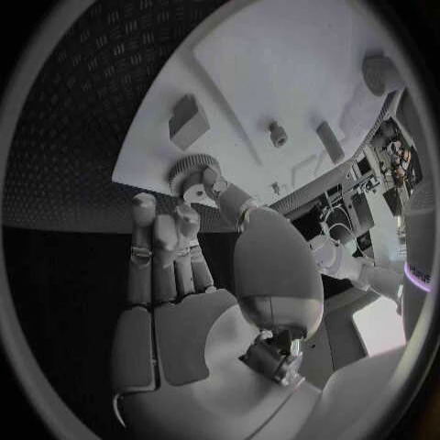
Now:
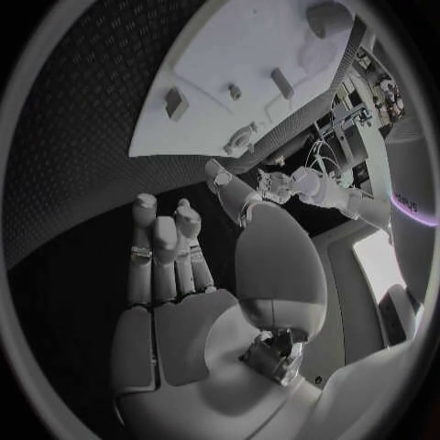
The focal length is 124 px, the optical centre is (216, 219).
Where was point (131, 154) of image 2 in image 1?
[116, 177]
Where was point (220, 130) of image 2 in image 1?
[239, 183]
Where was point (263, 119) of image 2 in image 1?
[286, 181]
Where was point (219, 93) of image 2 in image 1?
[255, 131]
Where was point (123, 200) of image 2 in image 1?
[106, 227]
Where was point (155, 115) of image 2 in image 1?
[153, 129]
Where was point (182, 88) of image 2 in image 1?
[203, 100]
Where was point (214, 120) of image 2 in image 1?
[235, 168]
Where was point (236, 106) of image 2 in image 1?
[267, 158]
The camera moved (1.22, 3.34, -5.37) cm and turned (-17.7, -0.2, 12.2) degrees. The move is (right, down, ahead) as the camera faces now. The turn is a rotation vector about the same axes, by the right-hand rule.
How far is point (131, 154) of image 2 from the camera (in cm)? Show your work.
Match in image 1: (116, 177)
Lens distortion: too large to triangulate
Depth ≈ 13.9 cm
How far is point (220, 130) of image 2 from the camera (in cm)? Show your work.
Match in image 1: (239, 183)
Lens distortion: too large to triangulate
Depth ≈ 22.2 cm
